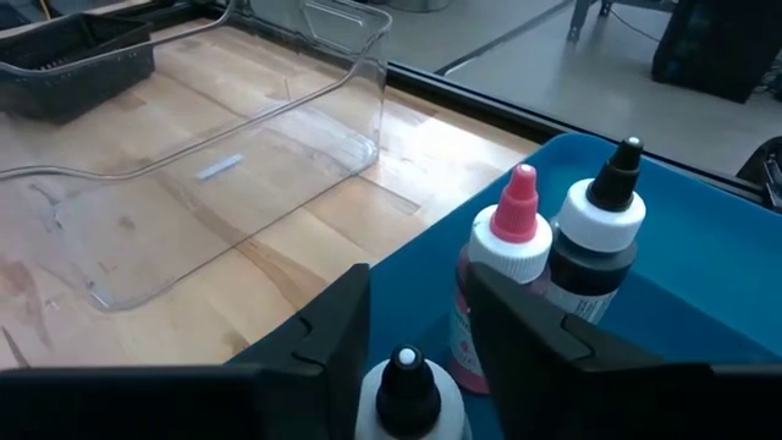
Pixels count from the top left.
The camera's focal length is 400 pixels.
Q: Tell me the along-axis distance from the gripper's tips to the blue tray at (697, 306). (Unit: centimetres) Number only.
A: 9.2
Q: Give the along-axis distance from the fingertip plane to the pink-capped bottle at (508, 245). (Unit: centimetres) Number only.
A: 2.2
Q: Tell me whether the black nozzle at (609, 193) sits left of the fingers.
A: no
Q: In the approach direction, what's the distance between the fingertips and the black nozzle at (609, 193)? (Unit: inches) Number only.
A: 1.4
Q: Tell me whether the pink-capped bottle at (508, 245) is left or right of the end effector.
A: right
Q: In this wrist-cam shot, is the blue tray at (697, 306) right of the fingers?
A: yes
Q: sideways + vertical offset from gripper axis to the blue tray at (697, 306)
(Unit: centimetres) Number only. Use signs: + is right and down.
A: [16.1, 6.8]
